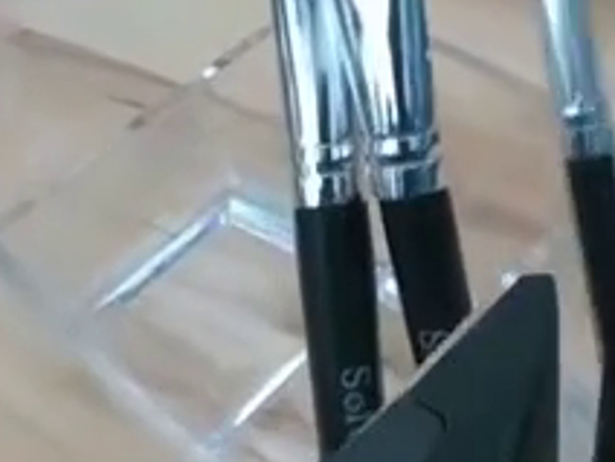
Question: how far the thin dark-handled brush at (599,210) from the spot at (424,254)
(in cm) Leave out the unit. Not visible? Then just say "unknown".
Answer: 4.5

